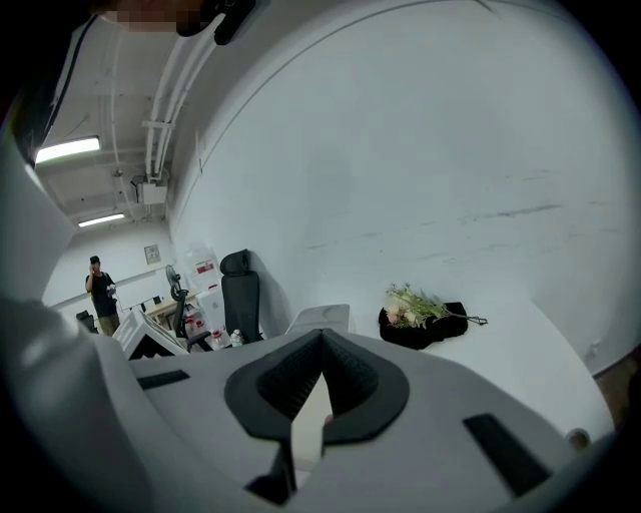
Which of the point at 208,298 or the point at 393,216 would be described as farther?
the point at 208,298

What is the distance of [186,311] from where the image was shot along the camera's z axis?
292.3 centimetres

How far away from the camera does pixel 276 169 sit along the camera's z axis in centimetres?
71.1

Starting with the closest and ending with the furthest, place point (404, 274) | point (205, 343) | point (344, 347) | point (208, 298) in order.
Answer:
1. point (344, 347)
2. point (404, 274)
3. point (205, 343)
4. point (208, 298)

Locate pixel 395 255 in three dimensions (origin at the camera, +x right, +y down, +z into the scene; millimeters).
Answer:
(258, 7, 510)

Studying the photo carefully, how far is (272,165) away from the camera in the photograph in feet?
2.363

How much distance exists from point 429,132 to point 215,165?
1.531 m

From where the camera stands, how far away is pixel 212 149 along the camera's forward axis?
1.075m

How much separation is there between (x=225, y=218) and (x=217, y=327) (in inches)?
42.02

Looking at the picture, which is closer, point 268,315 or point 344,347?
point 344,347

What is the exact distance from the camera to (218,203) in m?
1.132

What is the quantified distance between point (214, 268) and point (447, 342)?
1.861m

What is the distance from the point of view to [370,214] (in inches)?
20.73

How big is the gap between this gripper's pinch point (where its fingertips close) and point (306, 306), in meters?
0.741

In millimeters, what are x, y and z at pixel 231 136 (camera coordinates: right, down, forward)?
(-691, -893, 880)

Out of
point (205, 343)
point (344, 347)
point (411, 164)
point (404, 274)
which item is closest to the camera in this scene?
point (344, 347)

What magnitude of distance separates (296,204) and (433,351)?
74.9cm

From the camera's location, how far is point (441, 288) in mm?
440

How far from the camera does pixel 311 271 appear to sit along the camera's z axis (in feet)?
2.386

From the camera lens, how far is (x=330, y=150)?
545 mm

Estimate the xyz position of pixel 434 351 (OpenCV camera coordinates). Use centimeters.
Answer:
(29.8, 26.0, 31.0)

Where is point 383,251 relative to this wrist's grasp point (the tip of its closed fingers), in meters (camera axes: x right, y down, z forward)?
(0.227, -0.060, 0.423)

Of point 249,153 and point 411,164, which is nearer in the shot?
point 411,164

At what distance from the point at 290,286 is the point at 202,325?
5.068ft

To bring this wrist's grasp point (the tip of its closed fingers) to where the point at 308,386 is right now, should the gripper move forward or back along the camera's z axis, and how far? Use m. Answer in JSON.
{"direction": "back", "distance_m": 0.025}

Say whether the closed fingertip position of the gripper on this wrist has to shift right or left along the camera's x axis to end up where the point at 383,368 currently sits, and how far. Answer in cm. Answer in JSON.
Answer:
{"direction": "right", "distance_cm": 3.4}

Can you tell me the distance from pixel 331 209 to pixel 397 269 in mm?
343
